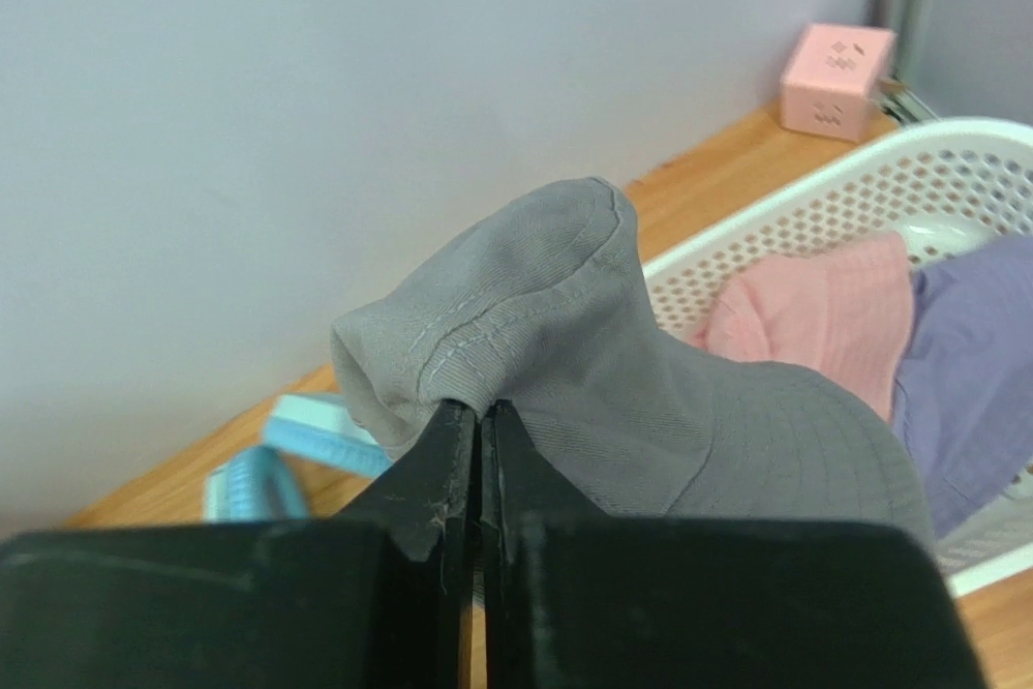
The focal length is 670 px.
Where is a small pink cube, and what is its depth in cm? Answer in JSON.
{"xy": [839, 78], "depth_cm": 48.6}
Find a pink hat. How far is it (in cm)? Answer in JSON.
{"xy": [818, 316], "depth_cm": 41.7}
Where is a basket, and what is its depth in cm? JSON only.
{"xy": [981, 160], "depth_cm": 39.5}
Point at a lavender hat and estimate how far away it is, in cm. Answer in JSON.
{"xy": [990, 354], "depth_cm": 38.6}
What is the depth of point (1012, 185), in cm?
39.1
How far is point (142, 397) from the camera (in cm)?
57.9
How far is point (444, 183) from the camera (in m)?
0.505
